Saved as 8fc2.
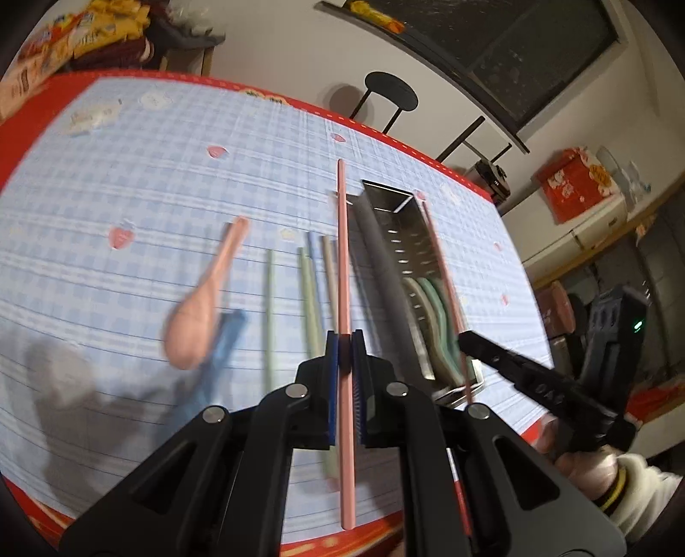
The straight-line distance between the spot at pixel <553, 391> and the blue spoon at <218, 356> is 24 centimeters.
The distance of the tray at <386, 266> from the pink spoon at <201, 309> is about 19 centimeters.
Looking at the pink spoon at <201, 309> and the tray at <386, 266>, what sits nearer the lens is the pink spoon.
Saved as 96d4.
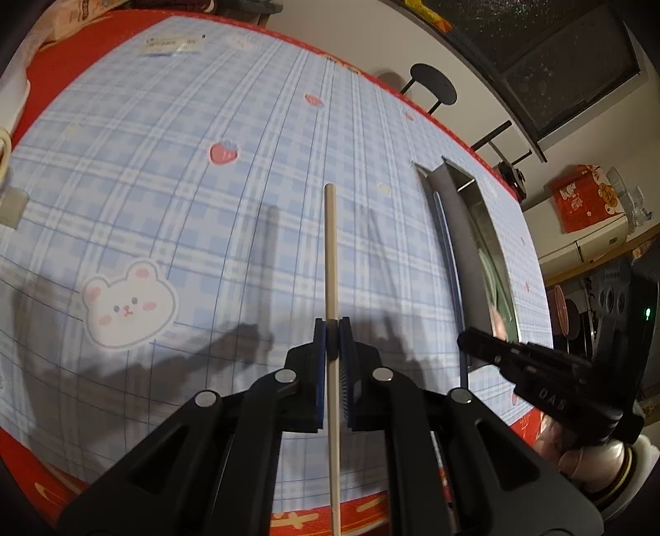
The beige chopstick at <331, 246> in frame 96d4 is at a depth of 15 centimeters.
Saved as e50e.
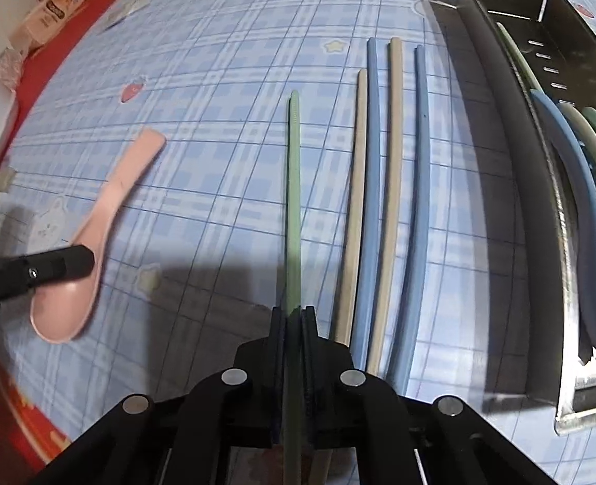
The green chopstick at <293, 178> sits 16 centimeters from the camera.
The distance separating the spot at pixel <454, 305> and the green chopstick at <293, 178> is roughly 10 centimeters.
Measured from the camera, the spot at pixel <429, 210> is 14 centimeters away.
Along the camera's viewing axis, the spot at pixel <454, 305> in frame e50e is 12 centimeters out.
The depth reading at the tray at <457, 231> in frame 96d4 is 29 centimeters.
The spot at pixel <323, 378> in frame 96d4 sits 8 centimeters from the camera.
